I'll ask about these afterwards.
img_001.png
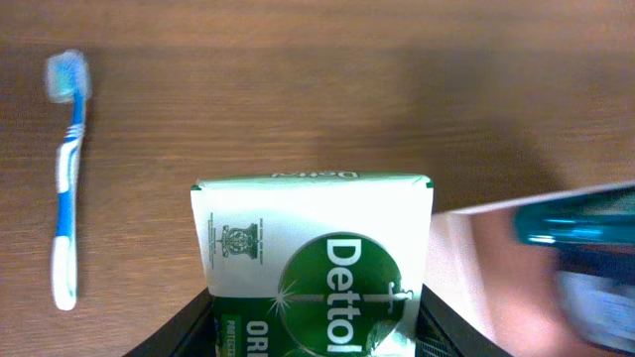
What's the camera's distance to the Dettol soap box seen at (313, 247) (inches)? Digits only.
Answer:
2.7
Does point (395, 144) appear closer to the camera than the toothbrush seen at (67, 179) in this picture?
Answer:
No.
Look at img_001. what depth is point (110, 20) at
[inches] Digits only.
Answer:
10.7
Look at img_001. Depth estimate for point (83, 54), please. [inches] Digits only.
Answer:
10.3
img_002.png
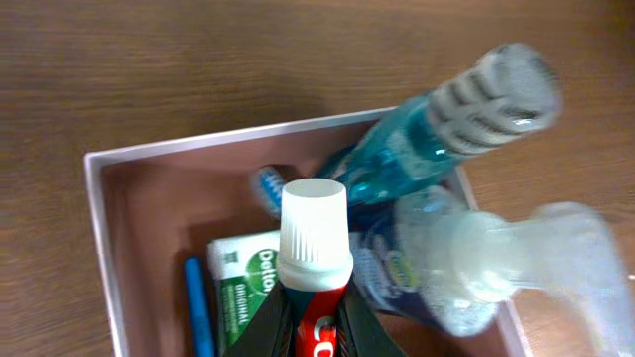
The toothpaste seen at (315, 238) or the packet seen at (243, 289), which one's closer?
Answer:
toothpaste
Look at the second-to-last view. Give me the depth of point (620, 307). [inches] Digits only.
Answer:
8.9
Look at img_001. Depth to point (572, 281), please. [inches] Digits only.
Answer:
10.2
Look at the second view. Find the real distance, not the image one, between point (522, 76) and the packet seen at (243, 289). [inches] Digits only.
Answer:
7.0
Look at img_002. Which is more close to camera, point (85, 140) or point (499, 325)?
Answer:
point (499, 325)
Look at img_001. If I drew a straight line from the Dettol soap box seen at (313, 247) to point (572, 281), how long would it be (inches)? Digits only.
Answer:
11.4
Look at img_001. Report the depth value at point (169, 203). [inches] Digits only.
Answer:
9.7
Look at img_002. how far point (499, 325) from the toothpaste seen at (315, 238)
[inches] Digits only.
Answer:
6.7
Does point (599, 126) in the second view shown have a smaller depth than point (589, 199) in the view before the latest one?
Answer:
No.
